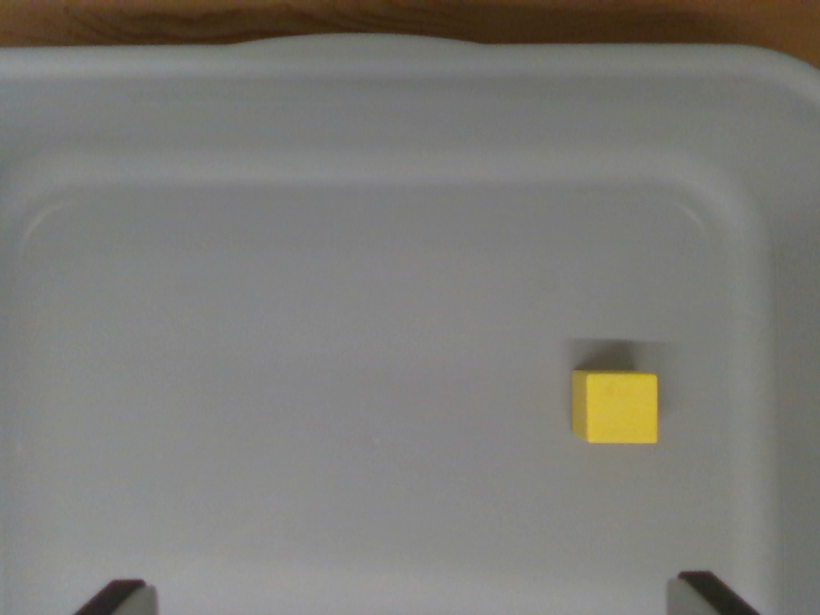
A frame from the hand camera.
Depth reading at the white tray?
A) 53cm B) 116cm
-> A
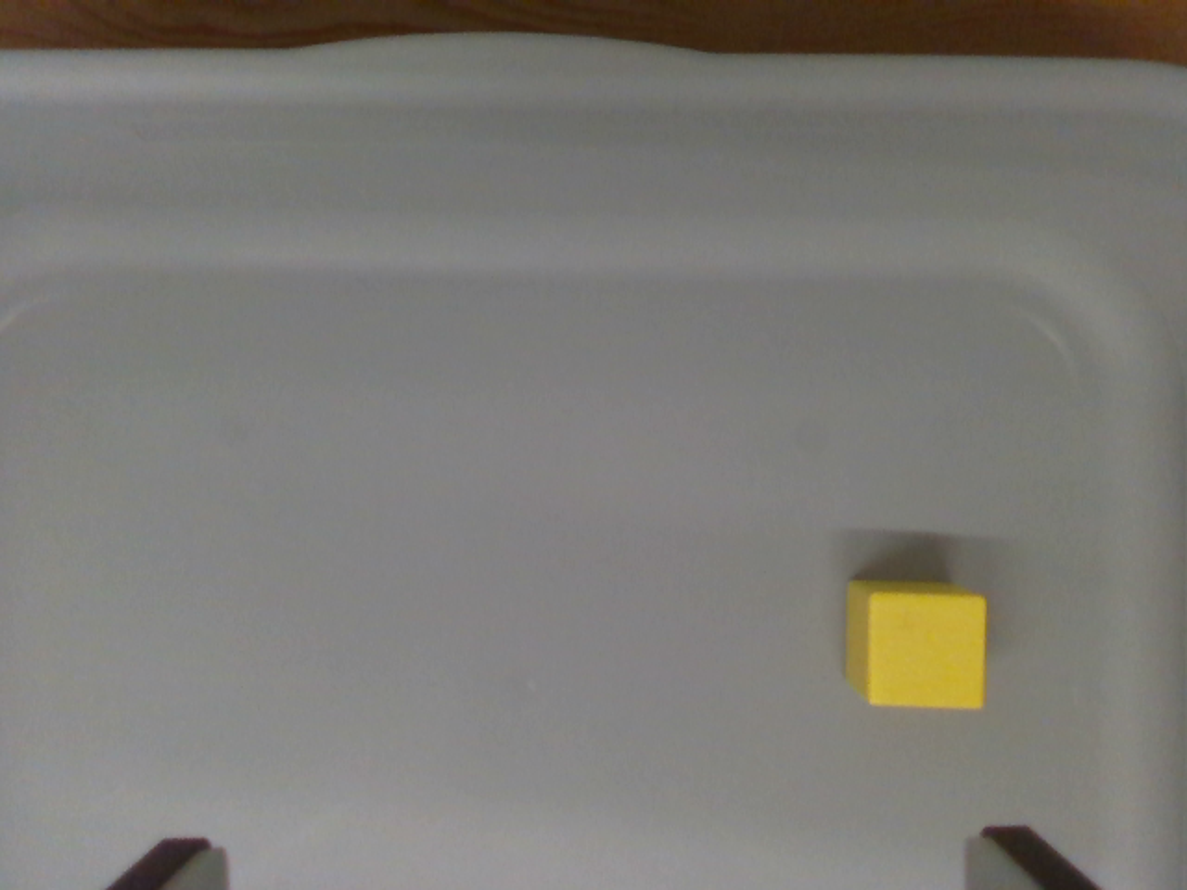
Depth reading at the white tray?
A) 48cm B) 29cm
-> A
